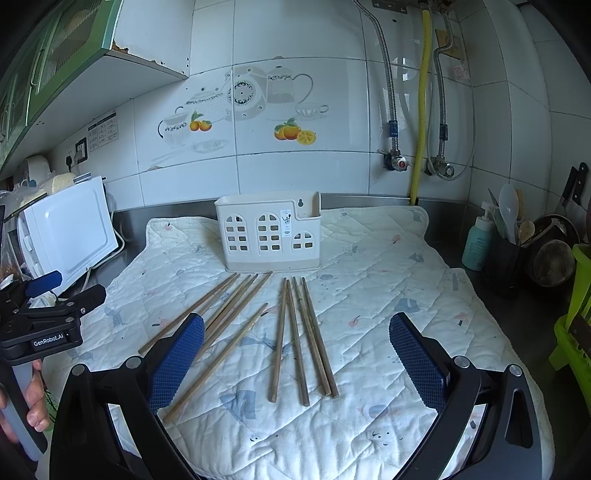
Operator: Nearer to camera: pixel <206, 297>, or pixel <398, 233>?
Robot: Pixel <206, 297>.
Operator: Nearer to camera: pixel <414, 308>, or pixel <229, 85>?
Robot: Pixel <414, 308>.
Operator: Nearer to camera: pixel <324, 182>, or pixel <405, 385>?
Robot: Pixel <405, 385>.
Operator: Work out how far pixel <350, 247> is from the camera's viewpoint. I need it in cm. Round it.
Robot: 53 centimeters.
Operator: How long would a straight line from pixel <324, 182> to pixel <414, 308> be? I need it in cm. Round it.
Robot: 37 centimeters.
